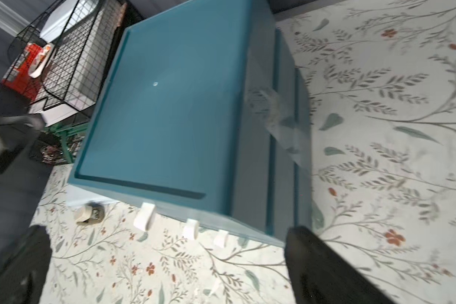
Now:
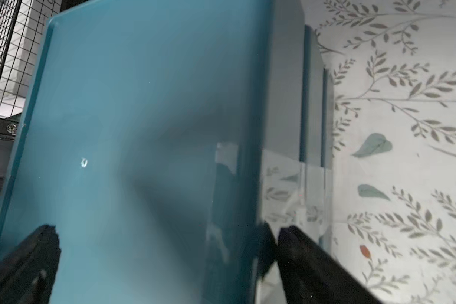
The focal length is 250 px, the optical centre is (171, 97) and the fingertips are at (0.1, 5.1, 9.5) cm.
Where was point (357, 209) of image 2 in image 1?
[325, 164]
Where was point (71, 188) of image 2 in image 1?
[144, 98]
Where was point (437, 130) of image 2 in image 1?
[368, 106]
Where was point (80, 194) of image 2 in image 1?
[148, 96]
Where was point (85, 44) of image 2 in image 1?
[149, 37]
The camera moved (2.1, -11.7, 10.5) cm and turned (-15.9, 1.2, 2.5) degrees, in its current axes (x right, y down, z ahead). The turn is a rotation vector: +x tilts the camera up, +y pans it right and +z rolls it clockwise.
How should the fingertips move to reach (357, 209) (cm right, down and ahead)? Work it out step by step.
Same point in image 1: (325, 164)
Lens distortion: small
Without the rotation = (325, 164) rotated by (15.9, -1.2, -2.5) degrees = (315, 86)
Shift in y = 86 − 209 = -123 px
Pixels from centre = 86 − 97 = -11 px
Depth = (focal length × move down − pixels from centre × move ahead) ÷ shift = (250 × (-11.7) − (-11) × 10.5) ÷ (-123) = (-2925 − (-115.5)) ÷ (-123) = -2809.5 ÷ (-123) = 22.8 cm
Right of the camera ≈ 17.1 cm
Down from the camera ≈ 9.5 cm
From the fingertips = (right, down, depth) − fingertips = (17.1, 9.5, 22.8) − (0.1, 5.1, 9.5) = (17.0, 4.4, 13.3) cm
If I closed now, would that point be between the fingertips? no
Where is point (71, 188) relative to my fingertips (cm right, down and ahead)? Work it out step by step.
Same point in image 1: (144, 98)
Lens distortion: small
Without the rotation = (144, 98) rotated by (15.9, -1.2, -2.5) degrees = (136, 28)
Shift in y = 28 − 188 = -160 px
Pixels from centre = 28 − 97 = -69 px
Depth = (focal length × move down − pixels from centre × move ahead) ÷ shift = (250 × (-11.7) − (-69) × 10.5) ÷ (-160) = (-2925 − (-724.5)) ÷ (-160) = -2200.5 ÷ (-160) = 13.8 cm
Right of the camera ≈ -5.5 cm
Down from the camera ≈ 4.7 cm
From the fingertips = (right, down, depth) − fingertips = (-5.5, 4.7, 13.8) − (0.1, 5.1, 9.5) = (-5.6, -0.4, 4.3) cm
If I closed now, would that point be between the fingertips? no
